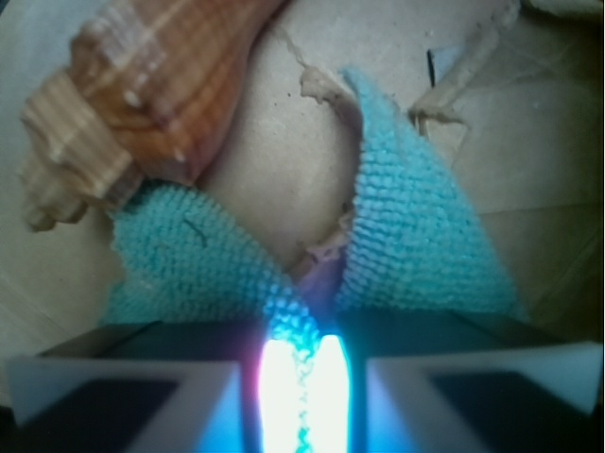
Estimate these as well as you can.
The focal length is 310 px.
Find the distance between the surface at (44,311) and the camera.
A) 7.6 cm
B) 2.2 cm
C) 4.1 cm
A
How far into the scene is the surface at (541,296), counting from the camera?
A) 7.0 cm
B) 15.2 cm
A
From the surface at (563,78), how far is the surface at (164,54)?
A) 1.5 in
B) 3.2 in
B
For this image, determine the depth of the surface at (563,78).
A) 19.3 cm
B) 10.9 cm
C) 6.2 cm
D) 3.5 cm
C
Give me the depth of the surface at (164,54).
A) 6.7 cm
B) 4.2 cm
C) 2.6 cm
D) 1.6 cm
B
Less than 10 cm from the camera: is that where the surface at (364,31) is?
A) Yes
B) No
A
